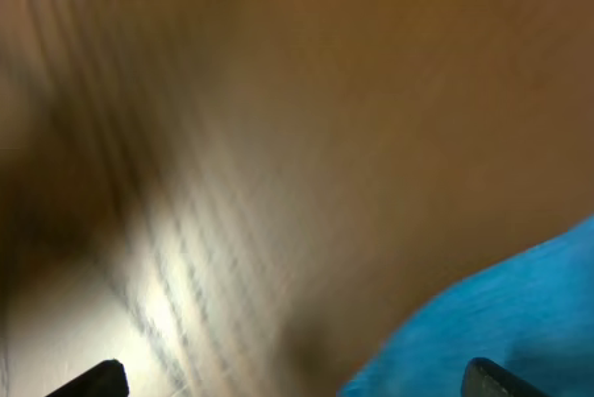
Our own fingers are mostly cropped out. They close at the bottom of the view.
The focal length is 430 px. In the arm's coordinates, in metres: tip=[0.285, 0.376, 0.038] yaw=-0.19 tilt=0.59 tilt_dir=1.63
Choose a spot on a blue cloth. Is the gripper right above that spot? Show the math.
Blue cloth: at (588, 314)
Going straight down, the gripper lands at: (313, 361)
Gap right in the picture ≈ 0.083 m
Gap up in the picture ≈ 0.016 m
Picture right, in the arm's axes = (cos(yaw), sin(yaw)) = (cos(-0.19), sin(-0.19)) = (0.982, -0.189)
Picture up, in the arm's axes = (-sin(yaw), cos(yaw)) = (0.189, 0.982)
Move = gap right × picture right + gap up × picture up = 0.083 × (0.982, -0.189) + 0.016 × (0.189, 0.982) = (0.085, 0.000) m
Goal = tip + move = (0.285, 0.376) + (0.085, 0.000) = (0.370, 0.376) m
Distance to move = √(0.085² + 0.000²) = 0.085 m
Lined up (within 0.02 m)? 0.085 ≥ 0.02, so no
